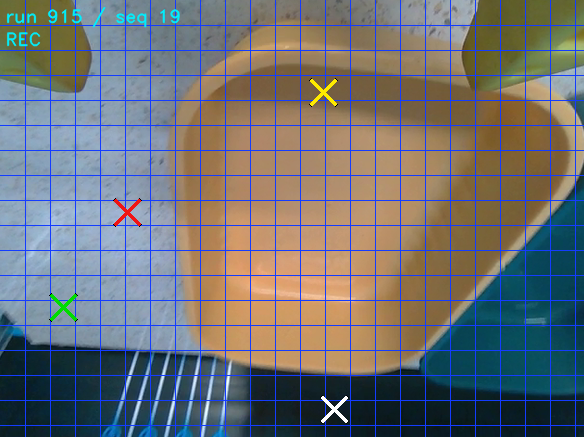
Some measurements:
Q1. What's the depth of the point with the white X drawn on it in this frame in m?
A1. Depth: 0.414 metres.

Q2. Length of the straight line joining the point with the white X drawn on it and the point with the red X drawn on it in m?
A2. 0.306 metres or so.

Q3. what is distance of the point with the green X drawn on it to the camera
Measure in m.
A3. I'd say 0.368 metres.

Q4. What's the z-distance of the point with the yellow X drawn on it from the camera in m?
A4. Looks like 0.193 metres.

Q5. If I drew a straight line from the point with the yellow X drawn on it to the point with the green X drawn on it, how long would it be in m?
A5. Just about 0.336 metres.

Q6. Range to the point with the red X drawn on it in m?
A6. Estimated at 0.267 metres.

